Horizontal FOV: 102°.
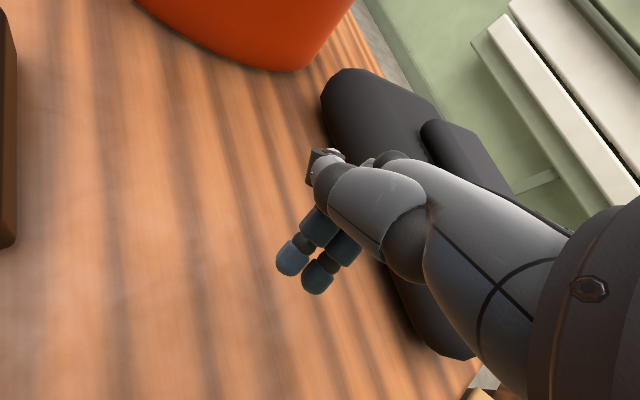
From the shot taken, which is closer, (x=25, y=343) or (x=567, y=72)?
(x=25, y=343)

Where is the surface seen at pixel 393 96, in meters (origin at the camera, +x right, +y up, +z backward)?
(0.099, 0.139, -0.348)

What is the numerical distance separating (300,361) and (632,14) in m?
2.884

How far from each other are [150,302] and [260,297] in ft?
0.255

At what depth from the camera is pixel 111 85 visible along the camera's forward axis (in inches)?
8.62

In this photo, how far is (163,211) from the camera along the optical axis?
20.0 centimetres

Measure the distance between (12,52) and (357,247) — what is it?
0.840 feet

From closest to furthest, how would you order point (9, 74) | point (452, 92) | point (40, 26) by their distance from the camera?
1. point (9, 74)
2. point (40, 26)
3. point (452, 92)

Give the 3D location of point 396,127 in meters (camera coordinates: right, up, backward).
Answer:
(0.091, 0.086, -0.308)

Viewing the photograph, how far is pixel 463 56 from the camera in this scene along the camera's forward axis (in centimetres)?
279.7

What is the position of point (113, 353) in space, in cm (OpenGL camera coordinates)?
(-12.0, -8.9, -15.0)

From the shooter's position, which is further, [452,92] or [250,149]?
[452,92]

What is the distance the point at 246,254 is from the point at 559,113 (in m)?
2.692

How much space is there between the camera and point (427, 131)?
31.5cm

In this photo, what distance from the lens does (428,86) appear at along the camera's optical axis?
9.880 ft

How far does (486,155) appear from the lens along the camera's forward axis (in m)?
0.368

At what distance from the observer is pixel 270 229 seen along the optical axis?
0.249m

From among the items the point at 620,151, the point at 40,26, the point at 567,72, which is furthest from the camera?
the point at 567,72

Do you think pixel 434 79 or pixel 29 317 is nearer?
pixel 29 317

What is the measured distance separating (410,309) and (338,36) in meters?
0.558

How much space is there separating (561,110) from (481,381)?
201.8 centimetres

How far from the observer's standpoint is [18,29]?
19.6 centimetres

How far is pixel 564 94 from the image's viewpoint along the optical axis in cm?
196.3
